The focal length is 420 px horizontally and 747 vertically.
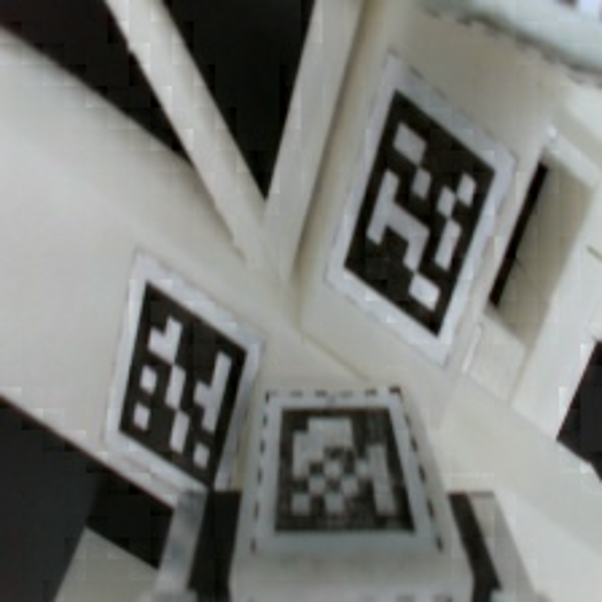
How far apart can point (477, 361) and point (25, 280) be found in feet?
0.46

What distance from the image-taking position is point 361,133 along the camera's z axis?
7.2 centimetres

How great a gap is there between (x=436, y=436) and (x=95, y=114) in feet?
0.27

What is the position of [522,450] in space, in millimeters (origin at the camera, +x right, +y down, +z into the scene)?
(51, 20, 101)

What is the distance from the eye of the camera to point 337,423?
7.3cm

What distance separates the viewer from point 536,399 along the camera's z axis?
16.1 centimetres

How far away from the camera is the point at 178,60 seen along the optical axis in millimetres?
81

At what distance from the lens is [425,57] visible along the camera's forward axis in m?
0.07

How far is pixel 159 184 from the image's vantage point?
8.8 cm

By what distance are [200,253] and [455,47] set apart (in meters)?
0.05

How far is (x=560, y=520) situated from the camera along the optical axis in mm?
89

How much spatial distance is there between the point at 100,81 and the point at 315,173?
0.12 metres

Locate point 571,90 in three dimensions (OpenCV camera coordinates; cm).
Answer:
(4.3, -1.9, 6.9)

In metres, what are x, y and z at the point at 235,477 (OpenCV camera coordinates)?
(-0.014, 0.021, 0.086)

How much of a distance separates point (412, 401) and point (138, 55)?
61 millimetres

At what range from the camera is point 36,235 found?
75 millimetres

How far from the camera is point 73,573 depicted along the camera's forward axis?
0.678ft

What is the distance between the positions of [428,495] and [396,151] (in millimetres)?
32
